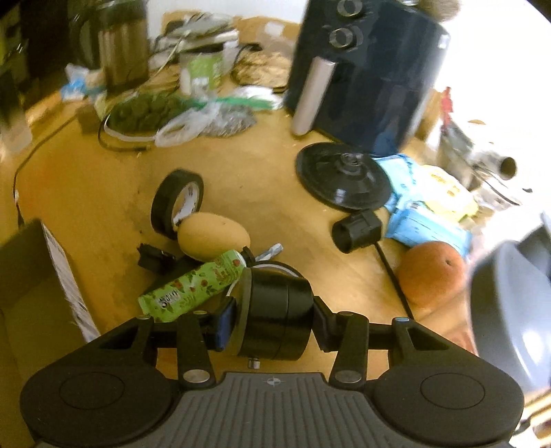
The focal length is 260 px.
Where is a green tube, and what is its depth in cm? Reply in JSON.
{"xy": [180, 296], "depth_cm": 20.3}
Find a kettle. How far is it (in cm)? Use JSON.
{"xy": [115, 53], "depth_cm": 42.0}
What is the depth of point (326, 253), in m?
0.29
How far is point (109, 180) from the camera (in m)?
0.31
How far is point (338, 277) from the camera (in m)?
0.28
